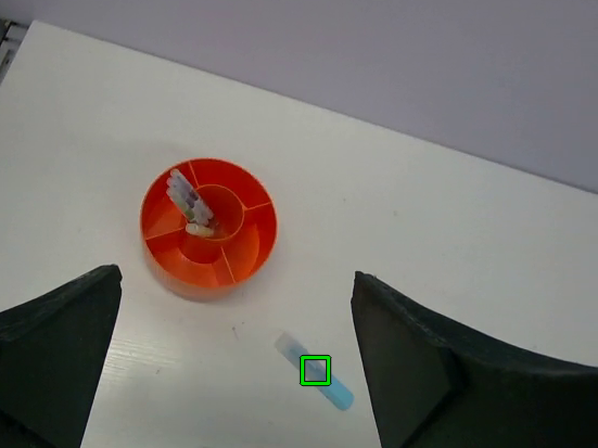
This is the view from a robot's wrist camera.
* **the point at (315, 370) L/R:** right
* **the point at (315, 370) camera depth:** 0.518 metres
